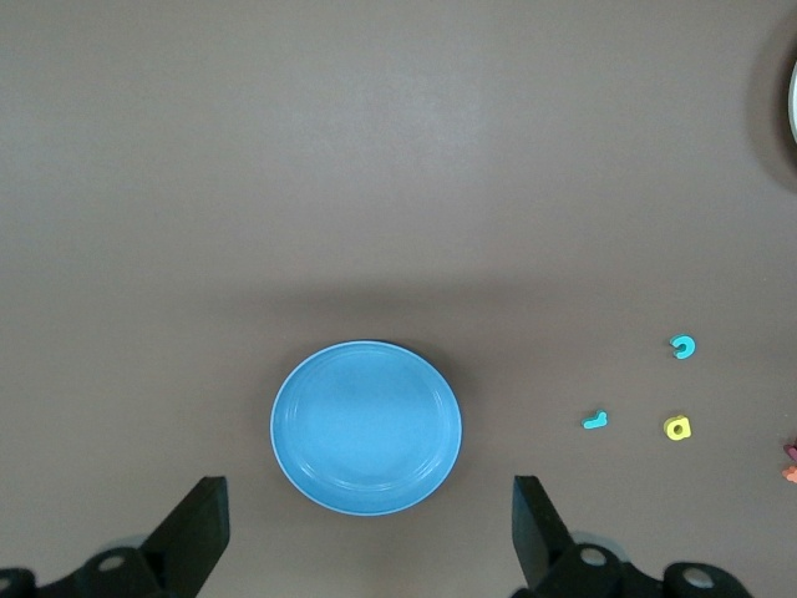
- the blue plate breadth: 196 mm
